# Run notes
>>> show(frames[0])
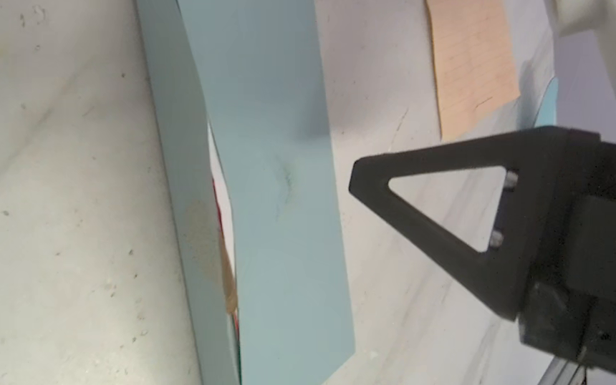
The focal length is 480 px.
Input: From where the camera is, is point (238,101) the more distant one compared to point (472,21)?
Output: no
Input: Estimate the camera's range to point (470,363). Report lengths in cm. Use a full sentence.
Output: Point (470,363) has a depth from the camera of 44.1 centimetres.
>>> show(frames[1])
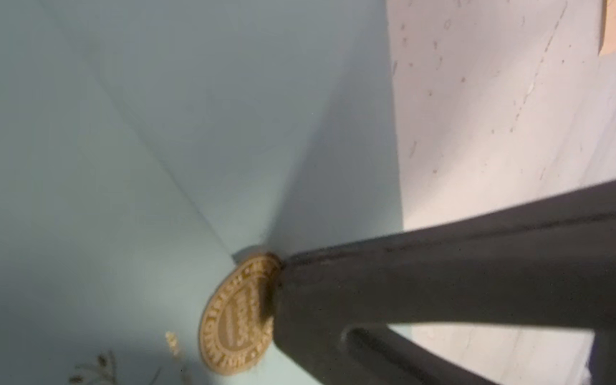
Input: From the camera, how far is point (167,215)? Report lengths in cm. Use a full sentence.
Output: The estimated depth of point (167,215) from the camera is 8.0 centimetres.
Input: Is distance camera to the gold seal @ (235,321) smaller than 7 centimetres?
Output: no
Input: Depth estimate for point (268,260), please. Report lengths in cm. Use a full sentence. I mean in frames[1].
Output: Point (268,260) has a depth from the camera of 10.2 centimetres.
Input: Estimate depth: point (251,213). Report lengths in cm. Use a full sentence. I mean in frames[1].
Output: Point (251,213) appears at a camera distance of 9.5 centimetres.
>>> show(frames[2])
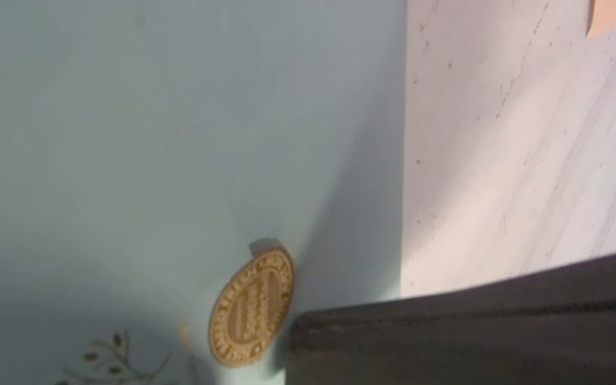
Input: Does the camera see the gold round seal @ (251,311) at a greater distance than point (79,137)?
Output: yes
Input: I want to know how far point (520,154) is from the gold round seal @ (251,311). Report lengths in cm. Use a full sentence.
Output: From point (520,154) to the gold round seal @ (251,311) it is 14.7 centimetres.
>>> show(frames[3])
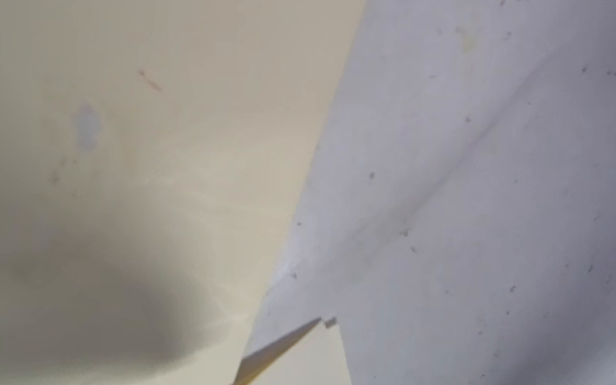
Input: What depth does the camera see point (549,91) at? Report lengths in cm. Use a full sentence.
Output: The distance from the camera to point (549,91) is 13.2 centimetres.
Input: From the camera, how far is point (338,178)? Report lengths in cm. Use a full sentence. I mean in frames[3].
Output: Judging by eye, point (338,178) is 10.7 centimetres from the camera.
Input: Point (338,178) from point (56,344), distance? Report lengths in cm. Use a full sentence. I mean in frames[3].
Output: The distance separating point (338,178) and point (56,344) is roughly 6.5 centimetres.
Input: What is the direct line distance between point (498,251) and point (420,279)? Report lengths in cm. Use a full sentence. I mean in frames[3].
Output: Point (420,279) lies at a distance from point (498,251) of about 2.8 centimetres.
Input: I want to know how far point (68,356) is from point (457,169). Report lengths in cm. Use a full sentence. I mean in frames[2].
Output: distance from point (68,356) to point (457,169) is roughly 13.0 centimetres
